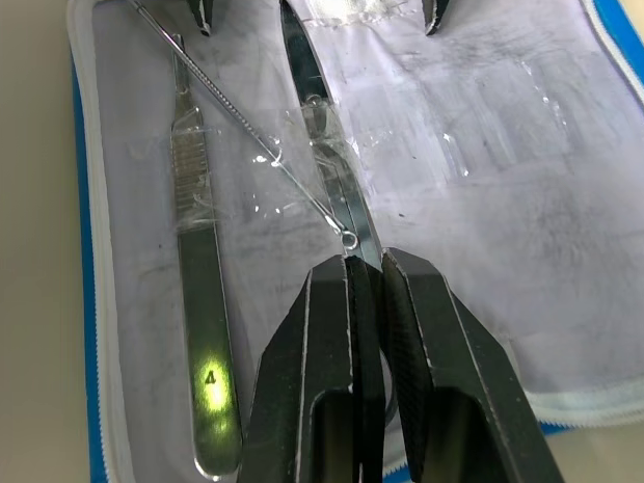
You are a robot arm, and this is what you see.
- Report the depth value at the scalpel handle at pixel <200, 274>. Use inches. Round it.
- 5 inches.
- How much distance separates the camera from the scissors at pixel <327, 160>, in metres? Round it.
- 0.13 metres.
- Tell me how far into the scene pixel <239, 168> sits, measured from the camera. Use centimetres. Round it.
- 13 centimetres.
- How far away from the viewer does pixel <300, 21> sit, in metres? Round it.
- 0.15 metres.
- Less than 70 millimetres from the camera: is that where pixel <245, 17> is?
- No.
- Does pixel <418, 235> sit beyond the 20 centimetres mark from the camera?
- No.
